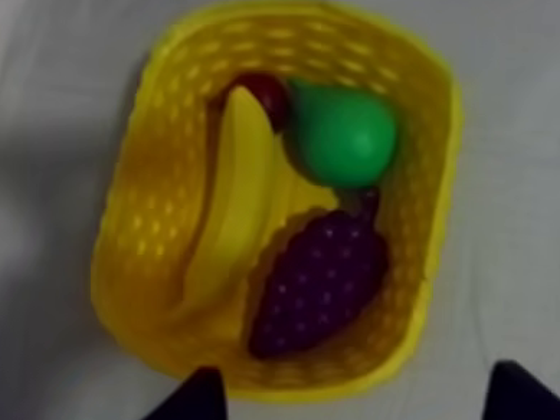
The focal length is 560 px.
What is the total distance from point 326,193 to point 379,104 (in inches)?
2.76

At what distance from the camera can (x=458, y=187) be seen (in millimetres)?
400

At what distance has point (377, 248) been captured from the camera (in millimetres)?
343

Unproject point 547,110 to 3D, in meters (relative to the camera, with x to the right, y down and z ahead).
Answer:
(0.211, -0.080, 0.401)

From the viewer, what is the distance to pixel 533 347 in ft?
1.256

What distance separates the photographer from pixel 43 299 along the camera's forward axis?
0.406m

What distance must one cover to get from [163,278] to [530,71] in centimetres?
31.9

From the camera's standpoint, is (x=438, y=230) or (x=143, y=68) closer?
(x=438, y=230)

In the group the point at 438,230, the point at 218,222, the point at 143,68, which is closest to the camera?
the point at 438,230

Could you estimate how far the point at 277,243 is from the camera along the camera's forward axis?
0.371 m

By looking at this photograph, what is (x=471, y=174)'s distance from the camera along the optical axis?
40.0cm

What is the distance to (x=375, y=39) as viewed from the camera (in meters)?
0.314

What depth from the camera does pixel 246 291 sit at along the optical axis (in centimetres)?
36.3

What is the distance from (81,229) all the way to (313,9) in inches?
9.38

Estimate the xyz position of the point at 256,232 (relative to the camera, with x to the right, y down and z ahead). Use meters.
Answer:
(-0.015, 0.014, 0.362)

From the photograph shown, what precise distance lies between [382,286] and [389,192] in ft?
0.216

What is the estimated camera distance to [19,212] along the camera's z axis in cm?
41.5

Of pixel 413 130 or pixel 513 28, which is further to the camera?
pixel 513 28

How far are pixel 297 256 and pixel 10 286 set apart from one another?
0.790ft

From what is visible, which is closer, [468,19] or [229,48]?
[229,48]

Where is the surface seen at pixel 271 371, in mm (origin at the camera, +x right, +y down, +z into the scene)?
(-6, 92, 308)

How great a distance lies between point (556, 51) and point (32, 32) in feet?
1.451

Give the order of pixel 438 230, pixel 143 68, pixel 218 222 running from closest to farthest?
pixel 438 230, pixel 218 222, pixel 143 68
